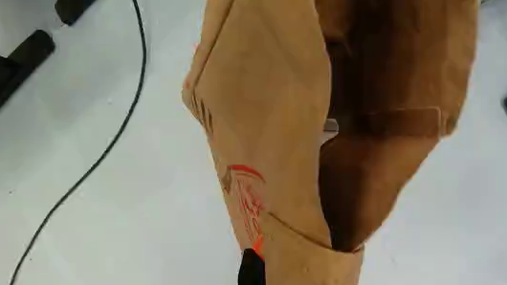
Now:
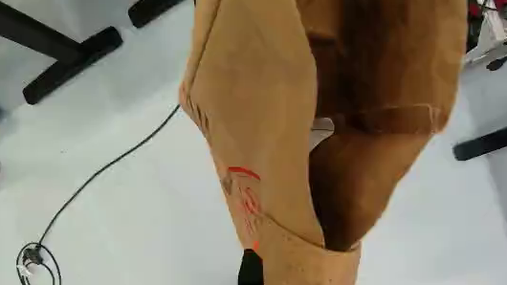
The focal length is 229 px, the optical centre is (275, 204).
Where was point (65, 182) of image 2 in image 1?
[19, 228]
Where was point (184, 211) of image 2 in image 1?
[161, 242]
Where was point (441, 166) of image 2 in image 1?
[489, 127]
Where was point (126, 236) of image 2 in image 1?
[99, 283]
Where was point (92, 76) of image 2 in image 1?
[27, 95]
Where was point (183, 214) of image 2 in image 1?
[161, 246]
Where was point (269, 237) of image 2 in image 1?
moved
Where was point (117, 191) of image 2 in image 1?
[78, 230]
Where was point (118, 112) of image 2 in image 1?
[62, 132]
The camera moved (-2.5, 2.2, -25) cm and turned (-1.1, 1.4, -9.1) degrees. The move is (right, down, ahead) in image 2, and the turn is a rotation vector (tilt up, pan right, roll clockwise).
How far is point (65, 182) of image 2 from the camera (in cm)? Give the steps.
Match in image 1: (19, 228)
Lens distortion: too large to triangulate
Estimated depth ~ 116.4 cm
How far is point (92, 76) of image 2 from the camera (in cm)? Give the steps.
Match in image 1: (27, 95)
Lens distortion: too large to triangulate
Estimated depth ~ 106.4 cm
